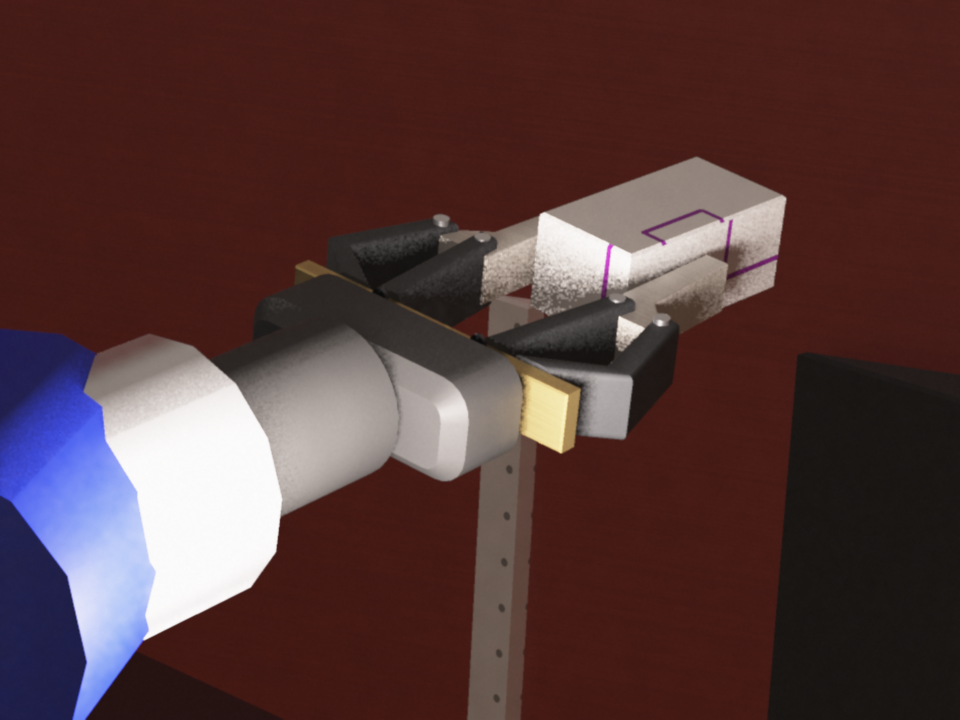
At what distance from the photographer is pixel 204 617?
3.493 m

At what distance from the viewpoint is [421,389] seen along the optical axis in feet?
2.581

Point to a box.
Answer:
(658, 236)

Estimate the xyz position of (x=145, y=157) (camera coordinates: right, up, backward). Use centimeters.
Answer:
(-35.5, 21.5, -337.2)

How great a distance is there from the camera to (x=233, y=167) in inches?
131.47

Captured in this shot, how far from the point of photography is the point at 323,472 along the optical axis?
2.537ft

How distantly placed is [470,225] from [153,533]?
2.555 metres

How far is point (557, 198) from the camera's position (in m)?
3.221

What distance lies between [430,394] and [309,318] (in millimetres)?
38

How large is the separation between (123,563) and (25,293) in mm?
2805

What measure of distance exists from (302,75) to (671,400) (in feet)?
1.669

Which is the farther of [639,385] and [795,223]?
[795,223]

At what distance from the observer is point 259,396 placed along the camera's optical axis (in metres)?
0.760

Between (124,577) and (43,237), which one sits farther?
(43,237)

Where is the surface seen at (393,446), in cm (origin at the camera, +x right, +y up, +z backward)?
(-2.2, -2.2, -79.3)

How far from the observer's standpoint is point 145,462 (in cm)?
71.7

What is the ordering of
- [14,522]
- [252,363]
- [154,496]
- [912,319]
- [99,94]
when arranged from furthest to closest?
[99,94] → [912,319] → [252,363] → [154,496] → [14,522]

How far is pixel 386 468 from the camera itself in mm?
3368
